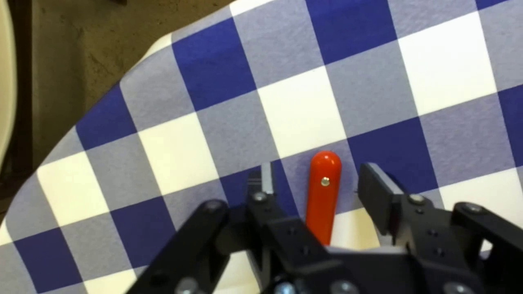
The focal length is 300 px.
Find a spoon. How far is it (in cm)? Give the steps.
Pixel: (322, 199)
Edges: (307, 196), (337, 199)
Apparent span = sqrt((337 - 307)^2 + (199 - 196)^2) = 30 px
Actual span: about 1.7 cm
Distance = focal length * actual span / apparent span = 300 * 1.7 / 30 = 17.0 cm
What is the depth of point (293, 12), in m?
0.165
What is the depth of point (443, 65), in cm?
16.0
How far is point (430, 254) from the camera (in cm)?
8.6
